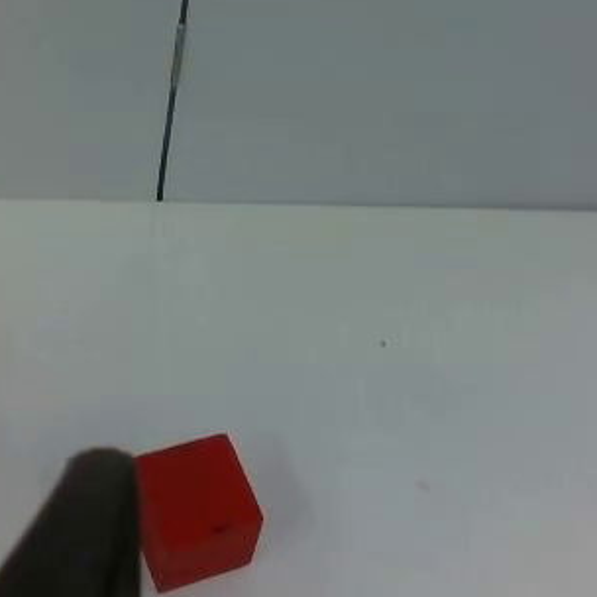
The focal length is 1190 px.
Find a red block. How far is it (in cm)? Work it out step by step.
Location: (201, 513)
Edge pixels: (176, 446), (215, 574)
Size in pixels = √((215 - 176)² + (574 - 446)²) = 134 px
Actual size ≈ 6.5 cm
Depth = focal length · actual size / size in pixels = 1190 · 6.5 / 134 = 57.7 cm
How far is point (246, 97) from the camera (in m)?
0.703
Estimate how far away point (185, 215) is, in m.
0.764
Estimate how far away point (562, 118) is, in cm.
73.9
